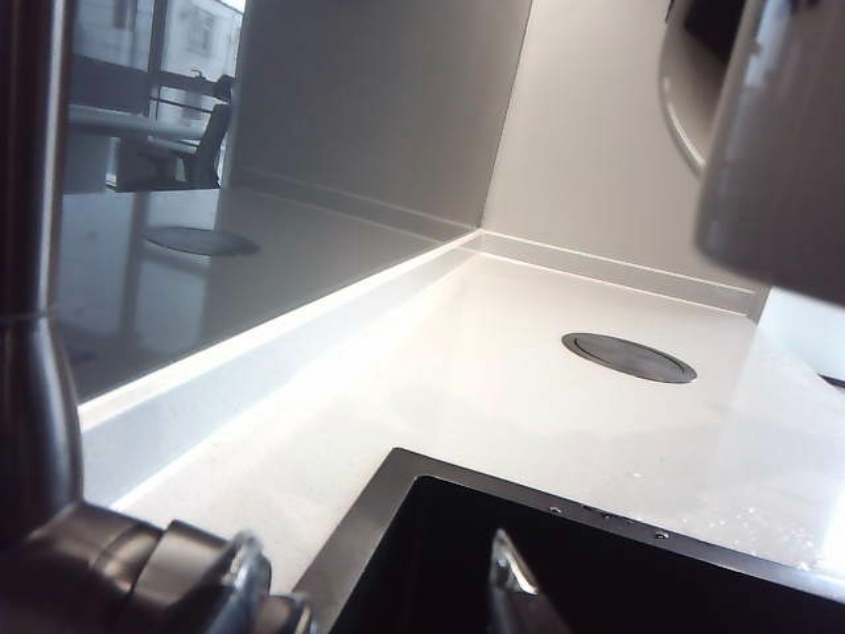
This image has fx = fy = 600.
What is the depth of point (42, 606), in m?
0.142
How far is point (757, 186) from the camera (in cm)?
8.2
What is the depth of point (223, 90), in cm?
36.1
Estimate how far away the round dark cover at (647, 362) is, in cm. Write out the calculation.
Actual size ~ 16.5 cm
Edges: (563, 337), (694, 377)
Size in pixels = sqrt((694 - 563)**2 + (377 - 337)**2) = 137 px
Depth = focal length * actual size / size in pixels = 600 * 16.5 / 137 = 72.3 cm
